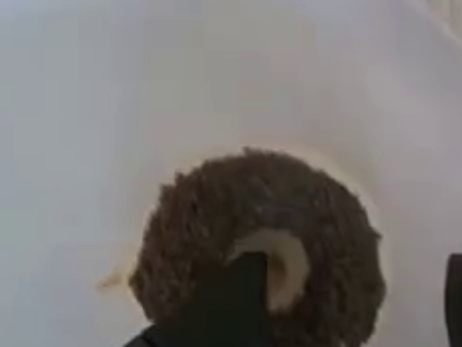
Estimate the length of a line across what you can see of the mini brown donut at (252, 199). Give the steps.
Actual size ~ 4.6 cm
Edge pixels: (160, 195), (370, 332)
Size in the image = sqrt((370 - 160)**2 + (332 - 195)**2) = 251 px
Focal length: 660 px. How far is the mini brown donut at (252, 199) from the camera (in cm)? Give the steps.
Distance from the camera = focal length * actual size / size in the image = 660 * 4.6 / 251 = 12.1 cm
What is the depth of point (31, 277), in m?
0.136
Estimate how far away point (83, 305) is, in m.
0.135
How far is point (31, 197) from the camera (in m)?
0.139
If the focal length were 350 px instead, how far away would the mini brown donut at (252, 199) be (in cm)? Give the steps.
Distance from the camera = focal length * actual size / size in the image = 350 * 4.6 / 251 = 6.4 cm
